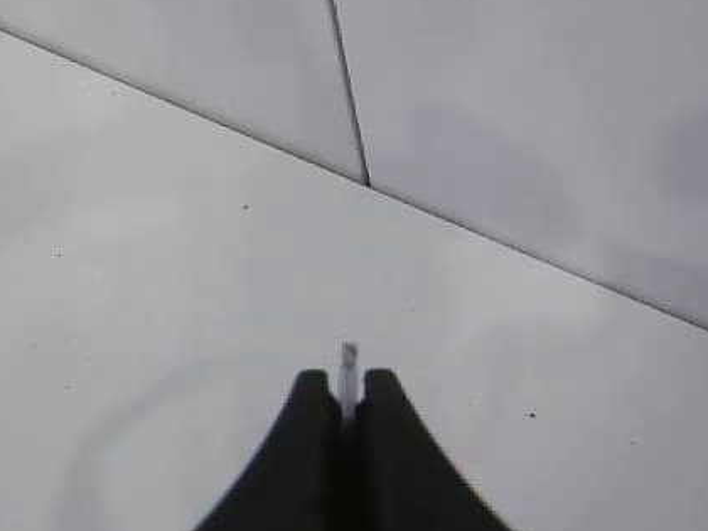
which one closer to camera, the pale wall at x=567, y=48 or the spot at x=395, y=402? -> The spot at x=395, y=402.
